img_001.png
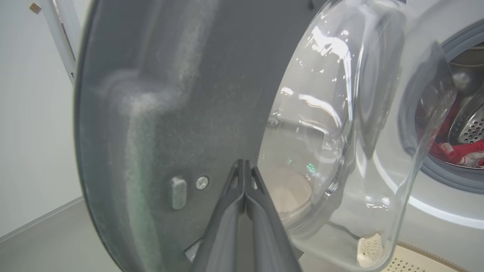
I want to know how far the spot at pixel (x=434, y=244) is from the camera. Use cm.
around 39.1 cm
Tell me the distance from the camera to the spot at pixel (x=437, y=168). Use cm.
around 35.4 cm
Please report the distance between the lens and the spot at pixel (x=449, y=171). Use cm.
around 34.5 cm
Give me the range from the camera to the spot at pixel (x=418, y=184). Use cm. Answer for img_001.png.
around 38.4 cm
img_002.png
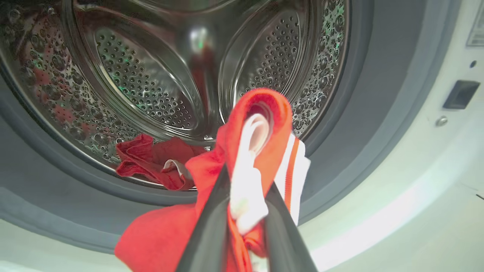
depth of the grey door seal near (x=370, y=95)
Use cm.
around 10.7 cm
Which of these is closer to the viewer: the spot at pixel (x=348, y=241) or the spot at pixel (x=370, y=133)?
the spot at pixel (x=370, y=133)
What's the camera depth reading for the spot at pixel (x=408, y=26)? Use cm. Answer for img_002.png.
around 8.3 cm
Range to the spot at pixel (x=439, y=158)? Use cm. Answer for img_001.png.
around 35.1 cm
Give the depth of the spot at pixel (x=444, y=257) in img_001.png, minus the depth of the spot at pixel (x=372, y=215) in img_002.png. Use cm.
21.5 cm
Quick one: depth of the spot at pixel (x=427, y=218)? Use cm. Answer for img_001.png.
around 38.3 cm
